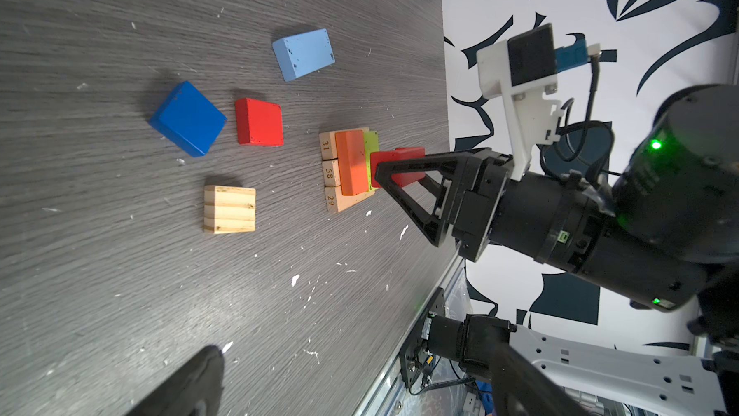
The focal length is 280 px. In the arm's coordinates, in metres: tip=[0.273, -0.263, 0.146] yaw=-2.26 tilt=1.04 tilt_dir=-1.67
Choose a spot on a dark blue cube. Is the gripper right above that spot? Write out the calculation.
Dark blue cube: pixel (187, 117)
Spot straight below the gripper: (174, 298)
Gap right in the image ≈ -0.003 m
Gap up in the image ≈ 0.100 m
Image right, in the arm's axes = (cos(yaw), sin(yaw)) = (cos(-2.26), sin(-2.26)) = (-0.636, -0.772)
Image up, in the arm's axes = (-sin(yaw), cos(yaw)) = (0.772, -0.636)
Move = gap right · image right + gap up · image up = -0.003 · (-0.636, -0.772) + 0.100 · (0.772, -0.636) = (0.079, -0.061) m
New position = tip + move = (0.273, -0.263) + (0.079, -0.061) = (0.352, -0.324) m
Distance to move = √(0.079² + (-0.061)²) = 0.100 m
Lined up (within 0.02 m)? 0.100 ≥ 0.02, so no
